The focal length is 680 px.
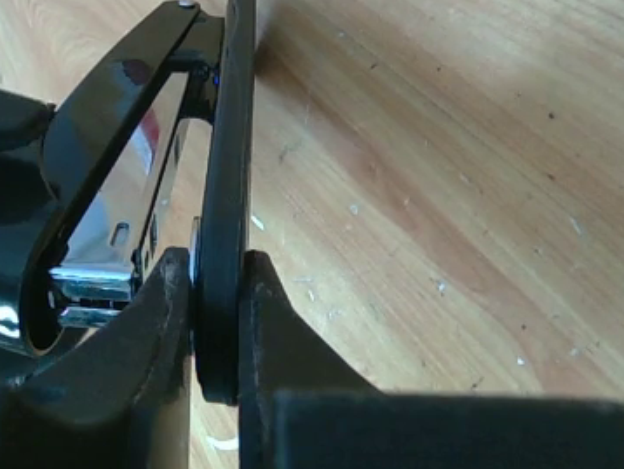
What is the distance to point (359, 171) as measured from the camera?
219mm

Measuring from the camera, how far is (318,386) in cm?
8.0

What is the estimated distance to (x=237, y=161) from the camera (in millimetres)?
144

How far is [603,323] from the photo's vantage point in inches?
6.59

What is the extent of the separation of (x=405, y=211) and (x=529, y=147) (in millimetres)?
46

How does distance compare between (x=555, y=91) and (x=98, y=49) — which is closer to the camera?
(x=555, y=91)

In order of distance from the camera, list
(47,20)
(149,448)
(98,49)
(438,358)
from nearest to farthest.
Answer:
1. (149,448)
2. (438,358)
3. (98,49)
4. (47,20)

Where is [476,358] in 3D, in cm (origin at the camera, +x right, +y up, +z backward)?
(4.5, -3.4, -19.7)

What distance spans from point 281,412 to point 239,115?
131mm

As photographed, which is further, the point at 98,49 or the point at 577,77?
the point at 98,49

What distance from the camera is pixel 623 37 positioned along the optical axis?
152 mm

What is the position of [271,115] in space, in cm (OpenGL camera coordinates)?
(-1.5, 4.4, -24.9)

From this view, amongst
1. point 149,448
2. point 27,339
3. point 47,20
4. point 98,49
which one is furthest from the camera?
point 47,20

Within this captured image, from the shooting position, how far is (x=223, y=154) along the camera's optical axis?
0.479 ft

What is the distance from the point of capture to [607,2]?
0.502 feet

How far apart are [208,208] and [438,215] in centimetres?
8.6

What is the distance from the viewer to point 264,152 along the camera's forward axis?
25.5 cm

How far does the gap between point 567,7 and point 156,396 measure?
13.6cm

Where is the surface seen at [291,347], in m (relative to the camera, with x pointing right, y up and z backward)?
(-0.003, -0.015, -0.092)

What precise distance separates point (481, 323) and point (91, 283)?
111 mm

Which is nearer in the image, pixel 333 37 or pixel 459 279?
pixel 459 279

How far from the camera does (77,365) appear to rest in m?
0.083

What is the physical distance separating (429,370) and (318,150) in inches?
3.14
